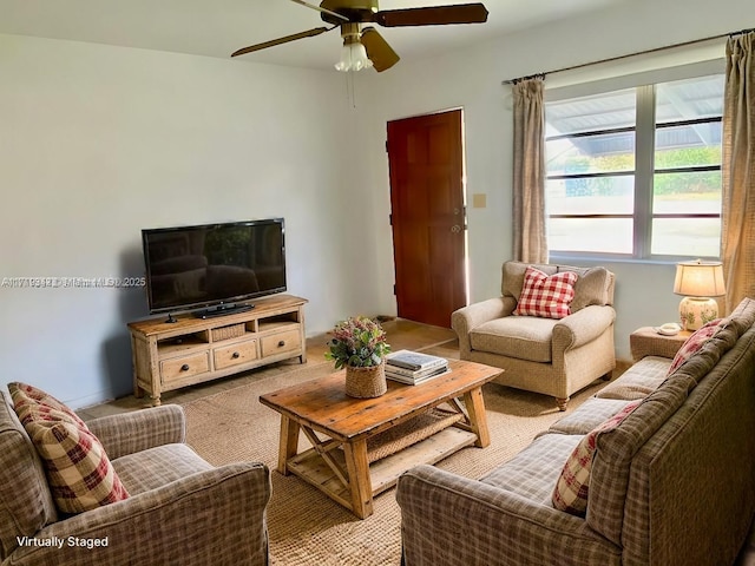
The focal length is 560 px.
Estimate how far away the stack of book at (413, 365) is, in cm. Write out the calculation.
Edges: (385, 358), (448, 370)
Actual size ≈ 33.5 cm
Size in pixels = √((448 − 385)² + (370 − 358)²) = 64 px
Depth = focal length × actual size ÷ size in pixels = 560 × 33.5 ÷ 64 = 293.1 cm
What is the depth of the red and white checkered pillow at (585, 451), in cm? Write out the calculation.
Edges: (634, 400), (576, 515)
Actual size ≈ 34.3 cm
Size in pixels = √((634 − 576)² + (515 − 400)²) = 129 px
Depth = focal length × actual size ÷ size in pixels = 560 × 34.3 ÷ 129 = 148.9 cm
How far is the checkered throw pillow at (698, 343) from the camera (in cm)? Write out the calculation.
Edges: (667, 374), (724, 319)
Actual size ≈ 30.3 cm
Size in pixels = √((724 − 667)² + (374 − 319)²) = 79 px
Depth = focal length × actual size ÷ size in pixels = 560 × 30.3 ÷ 79 = 214.8 cm
